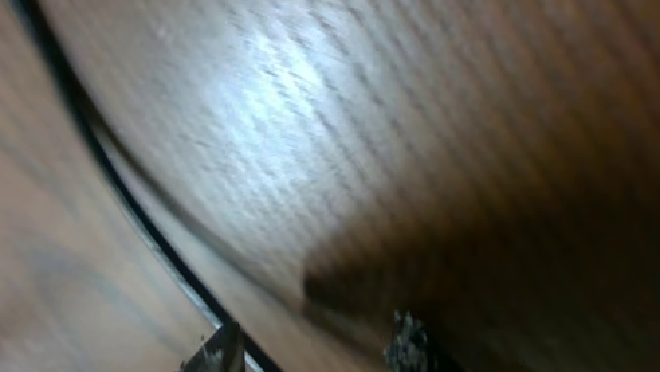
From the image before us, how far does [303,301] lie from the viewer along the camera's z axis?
10.5cm

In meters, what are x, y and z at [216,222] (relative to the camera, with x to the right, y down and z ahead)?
(-0.028, 0.009, 0.105)

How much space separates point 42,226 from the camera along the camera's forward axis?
0.139 meters

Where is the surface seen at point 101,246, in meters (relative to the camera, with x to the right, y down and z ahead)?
(-0.071, 0.019, 0.130)

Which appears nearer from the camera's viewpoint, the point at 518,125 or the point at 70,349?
the point at 518,125

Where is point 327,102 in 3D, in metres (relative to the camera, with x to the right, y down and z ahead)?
(0.000, -0.015, 0.080)

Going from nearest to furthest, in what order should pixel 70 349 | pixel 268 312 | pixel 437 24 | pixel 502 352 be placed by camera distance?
pixel 437 24 < pixel 502 352 < pixel 268 312 < pixel 70 349

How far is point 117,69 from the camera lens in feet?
0.319

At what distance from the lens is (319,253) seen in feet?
0.315

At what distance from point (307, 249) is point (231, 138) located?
2.9 cm

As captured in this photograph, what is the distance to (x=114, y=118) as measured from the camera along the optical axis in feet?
0.342

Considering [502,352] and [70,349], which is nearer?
[502,352]

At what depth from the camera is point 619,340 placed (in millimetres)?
77

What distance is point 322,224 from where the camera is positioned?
0.304 ft

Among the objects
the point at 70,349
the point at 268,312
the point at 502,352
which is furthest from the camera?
the point at 70,349

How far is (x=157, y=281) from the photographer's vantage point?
12.6 centimetres

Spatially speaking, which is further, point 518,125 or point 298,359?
point 298,359

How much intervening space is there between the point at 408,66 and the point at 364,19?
0.41 inches

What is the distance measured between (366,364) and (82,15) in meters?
0.104

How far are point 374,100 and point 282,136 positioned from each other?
0.021 meters

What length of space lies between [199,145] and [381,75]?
0.148 feet

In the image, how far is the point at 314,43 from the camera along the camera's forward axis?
0.077 m

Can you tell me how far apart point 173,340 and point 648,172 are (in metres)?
0.130
